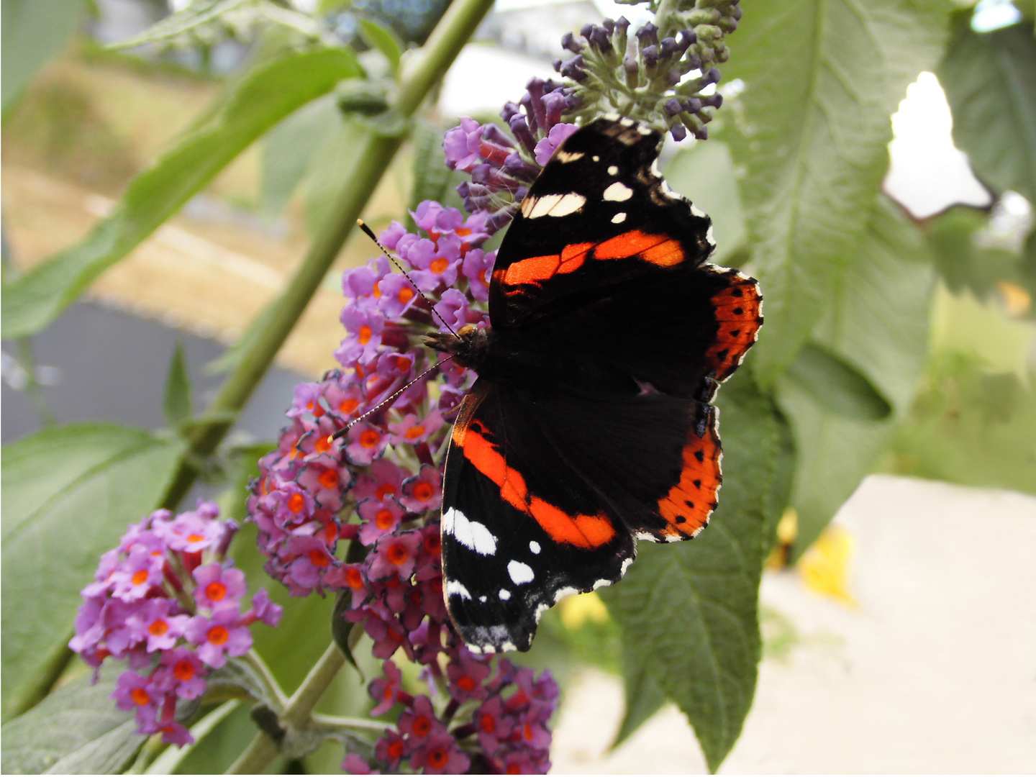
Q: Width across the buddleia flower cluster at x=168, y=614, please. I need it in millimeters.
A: Close to 22 millimeters.
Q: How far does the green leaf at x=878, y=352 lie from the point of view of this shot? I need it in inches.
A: The green leaf at x=878, y=352 sits about 6.3 inches away.
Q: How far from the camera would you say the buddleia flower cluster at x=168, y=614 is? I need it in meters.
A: The buddleia flower cluster at x=168, y=614 sits about 0.110 meters away.
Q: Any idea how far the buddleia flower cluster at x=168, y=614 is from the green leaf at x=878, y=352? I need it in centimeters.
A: Approximately 11.4 centimeters.
